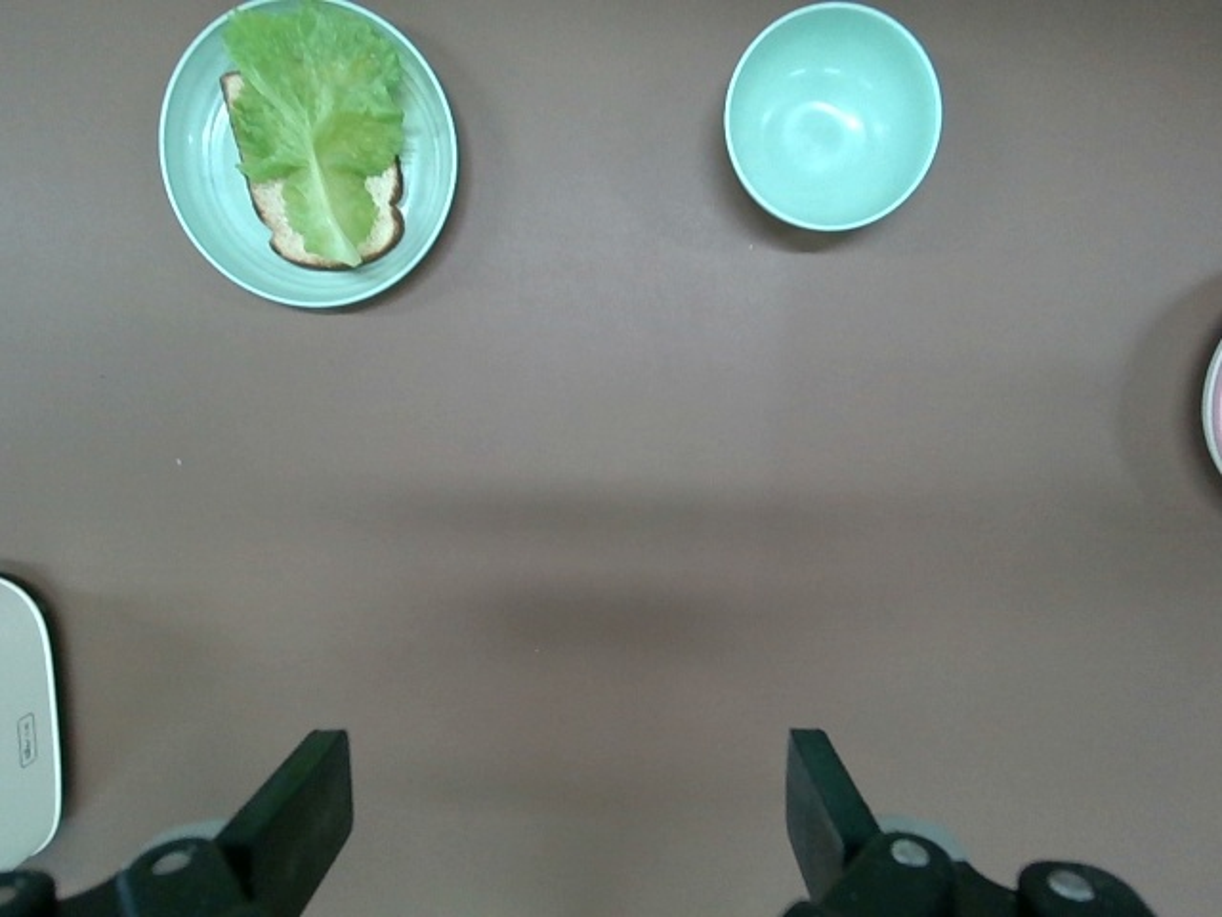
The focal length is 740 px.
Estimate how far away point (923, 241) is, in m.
0.52
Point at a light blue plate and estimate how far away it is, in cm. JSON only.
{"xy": [205, 186], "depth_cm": 50.3}
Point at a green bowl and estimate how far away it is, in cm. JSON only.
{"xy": [833, 100], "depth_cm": 48.9}
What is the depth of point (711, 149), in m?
0.51
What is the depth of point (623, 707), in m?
0.57
